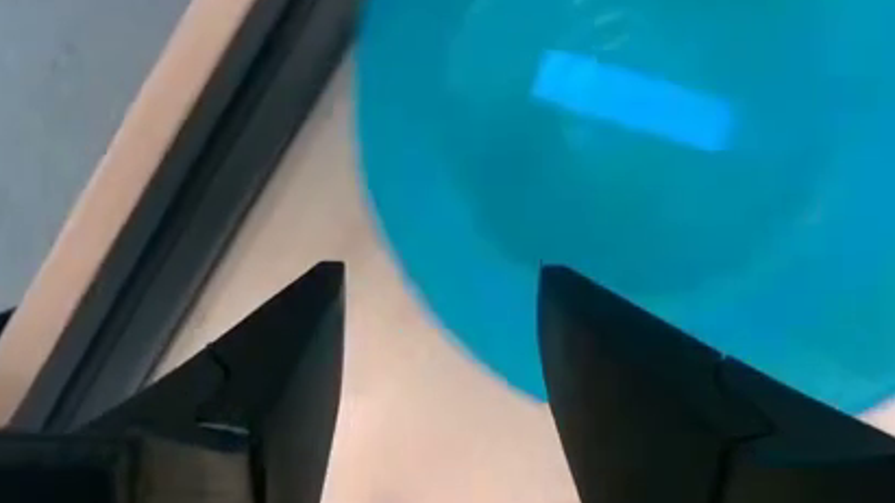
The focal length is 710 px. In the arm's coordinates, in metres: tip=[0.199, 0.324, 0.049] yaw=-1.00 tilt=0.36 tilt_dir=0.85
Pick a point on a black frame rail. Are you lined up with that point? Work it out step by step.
Black frame rail: at (216, 144)
Going straight down, the gripper lands at: (442, 254)
Offset right in the picture ≈ -0.048 m
Offset up in the picture ≈ 0.025 m
Picture right, in the arm's axes = (cos(yaw), sin(yaw)) = (cos(-1.00), sin(-1.00)) = (0.540, -0.841)
Picture up, in the arm's axes = (-sin(yaw), cos(yaw)) = (0.841, 0.540)
Move = offset right * picture right + offset up * picture up = -0.048 * (0.540, -0.841) + 0.025 * (0.841, 0.540) = (-0.005, 0.054) m
New position = tip + move = (0.199, 0.324) + (-0.005, 0.054) = (0.194, 0.378) m
Distance to move = sqrt((-0.005)^2 + 0.054^2) = 0.054 m
Lined up (within 0.02 m)? 0.054 >= 0.02, so no
